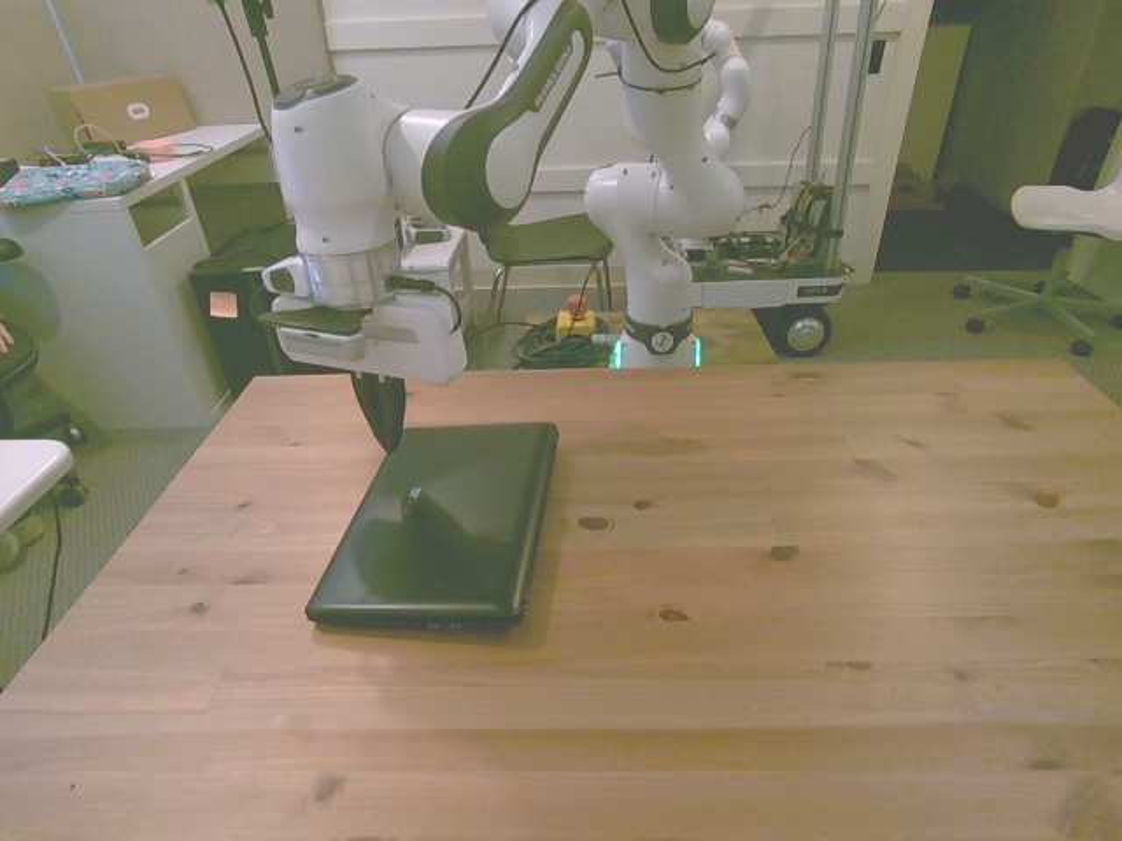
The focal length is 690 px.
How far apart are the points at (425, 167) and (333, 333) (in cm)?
18.7
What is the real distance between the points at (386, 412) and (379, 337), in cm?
9.1
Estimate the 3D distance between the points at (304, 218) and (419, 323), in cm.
12.7
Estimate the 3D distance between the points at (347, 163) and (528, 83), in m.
0.171
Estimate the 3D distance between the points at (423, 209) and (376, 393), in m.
0.191
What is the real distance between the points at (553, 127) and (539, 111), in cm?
2.7
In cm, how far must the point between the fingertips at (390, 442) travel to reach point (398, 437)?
1.2
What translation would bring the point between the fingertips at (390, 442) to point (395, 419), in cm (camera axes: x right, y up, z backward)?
1.1, 2.4, 2.2
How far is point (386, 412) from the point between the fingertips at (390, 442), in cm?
5.0
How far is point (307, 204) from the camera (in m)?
0.564
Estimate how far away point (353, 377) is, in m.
0.693
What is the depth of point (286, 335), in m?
0.689
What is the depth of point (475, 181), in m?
0.562
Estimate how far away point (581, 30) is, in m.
0.646
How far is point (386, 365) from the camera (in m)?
0.657
